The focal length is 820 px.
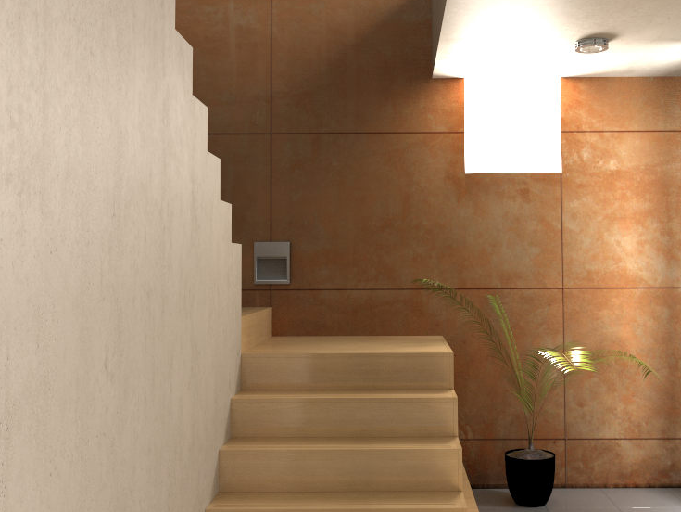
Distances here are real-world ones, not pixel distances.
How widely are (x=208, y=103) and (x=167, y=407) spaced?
109 inches

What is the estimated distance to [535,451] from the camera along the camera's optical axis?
183 inches

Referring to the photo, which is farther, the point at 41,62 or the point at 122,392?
the point at 122,392

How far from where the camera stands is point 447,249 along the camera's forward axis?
5055mm

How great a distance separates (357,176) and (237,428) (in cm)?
187

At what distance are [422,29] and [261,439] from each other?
107 inches

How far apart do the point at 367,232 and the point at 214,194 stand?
5.64 ft

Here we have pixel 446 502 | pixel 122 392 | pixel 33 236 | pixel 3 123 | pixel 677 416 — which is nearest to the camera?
pixel 3 123

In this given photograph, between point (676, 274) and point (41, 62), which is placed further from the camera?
point (676, 274)

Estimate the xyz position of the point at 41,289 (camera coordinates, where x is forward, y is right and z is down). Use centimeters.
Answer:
(183, -65, 7)

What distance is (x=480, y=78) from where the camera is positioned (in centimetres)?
507

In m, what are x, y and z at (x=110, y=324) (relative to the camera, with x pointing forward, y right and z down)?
(2.27, -0.62, 0.18)

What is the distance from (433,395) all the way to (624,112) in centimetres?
233

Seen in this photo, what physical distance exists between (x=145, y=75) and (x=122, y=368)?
892 mm

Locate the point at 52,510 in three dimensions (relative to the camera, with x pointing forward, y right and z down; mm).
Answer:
(1904, -642, 567)

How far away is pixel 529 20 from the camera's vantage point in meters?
3.86

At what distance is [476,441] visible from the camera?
503 centimetres

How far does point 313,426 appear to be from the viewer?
3.84 metres

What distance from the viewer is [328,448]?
361 cm

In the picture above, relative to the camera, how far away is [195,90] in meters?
5.17

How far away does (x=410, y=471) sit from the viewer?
3562 millimetres

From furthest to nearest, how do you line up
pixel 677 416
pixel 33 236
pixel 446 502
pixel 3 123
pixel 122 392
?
pixel 677 416
pixel 446 502
pixel 122 392
pixel 33 236
pixel 3 123

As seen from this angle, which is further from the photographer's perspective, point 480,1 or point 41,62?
point 480,1
